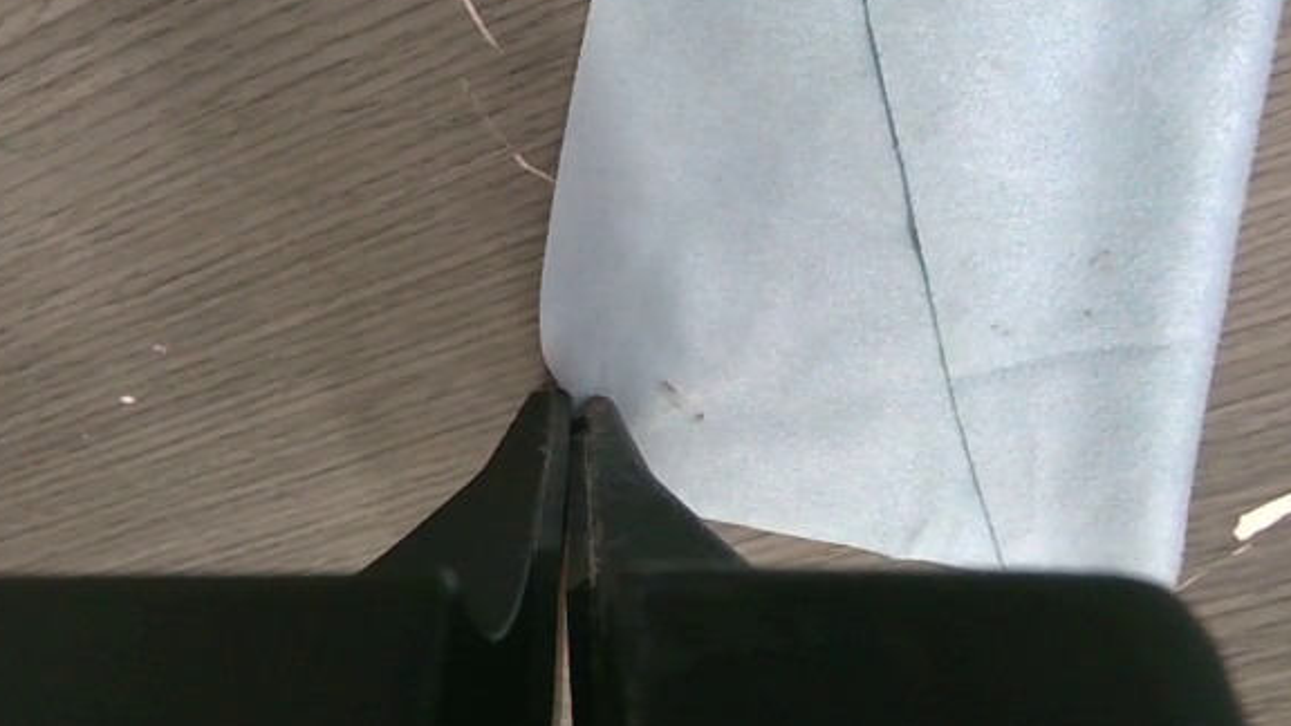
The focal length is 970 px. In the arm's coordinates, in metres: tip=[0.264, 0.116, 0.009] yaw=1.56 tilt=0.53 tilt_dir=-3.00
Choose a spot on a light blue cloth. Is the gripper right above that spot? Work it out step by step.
Light blue cloth: pixel (922, 75)
Where the gripper would land: (566, 413)
Gap right in the image: about 0.048 m
Gap up in the image: about 0.053 m
Image right, in the arm's axes = (cos(yaw), sin(yaw)) = (cos(1.56), sin(1.56)) = (0.011, 1.000)
Image up, in the arm's axes = (-sin(yaw), cos(yaw)) = (-1.000, 0.011)
Move = gap right * image right + gap up * image up = 0.048 * (0.011, 1.000) + 0.053 * (-1.000, 0.011) = (-0.052, 0.049) m
New position = tip + move = (0.264, 0.116) + (-0.052, 0.049) = (0.212, 0.165) m
Distance to move = sqrt((-0.052)^2 + 0.049^2) = 0.071 m
Lined up (within 0.02 m)? 0.071 >= 0.02, so no
